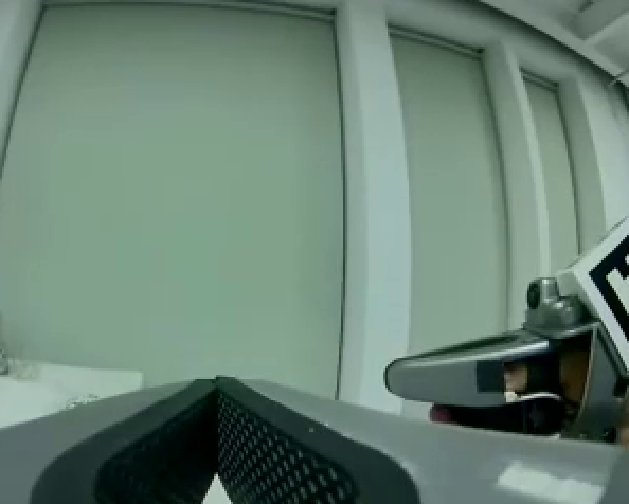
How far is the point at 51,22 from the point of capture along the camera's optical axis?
98.6cm

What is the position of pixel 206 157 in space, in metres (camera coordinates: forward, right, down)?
(1.259, -0.446, -0.402)

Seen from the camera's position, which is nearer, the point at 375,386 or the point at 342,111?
the point at 375,386

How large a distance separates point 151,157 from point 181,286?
564mm

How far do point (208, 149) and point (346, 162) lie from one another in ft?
2.087

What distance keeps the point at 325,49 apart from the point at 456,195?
1.025 meters

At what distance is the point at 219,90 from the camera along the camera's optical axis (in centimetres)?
129.4

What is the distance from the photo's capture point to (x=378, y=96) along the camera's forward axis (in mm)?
1392

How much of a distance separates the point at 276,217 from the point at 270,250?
149 millimetres

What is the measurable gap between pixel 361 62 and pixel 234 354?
4.656 ft

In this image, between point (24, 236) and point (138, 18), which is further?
point (138, 18)

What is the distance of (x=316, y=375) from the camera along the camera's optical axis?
4.600 feet

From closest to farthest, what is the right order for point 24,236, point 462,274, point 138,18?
point 24,236
point 138,18
point 462,274

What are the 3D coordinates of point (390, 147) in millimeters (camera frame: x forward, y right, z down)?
(1391, 345, -448)

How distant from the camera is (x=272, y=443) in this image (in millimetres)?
83

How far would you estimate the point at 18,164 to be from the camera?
0.942 meters

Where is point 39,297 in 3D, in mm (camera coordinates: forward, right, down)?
(973, -1078, 217)

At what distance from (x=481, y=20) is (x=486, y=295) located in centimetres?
162.0

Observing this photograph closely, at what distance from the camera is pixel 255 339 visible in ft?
4.286

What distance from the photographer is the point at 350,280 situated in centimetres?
143.6

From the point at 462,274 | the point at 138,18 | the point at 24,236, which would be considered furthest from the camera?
the point at 462,274

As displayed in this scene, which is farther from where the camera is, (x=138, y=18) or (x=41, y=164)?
(x=138, y=18)

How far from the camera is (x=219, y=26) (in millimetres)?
1309
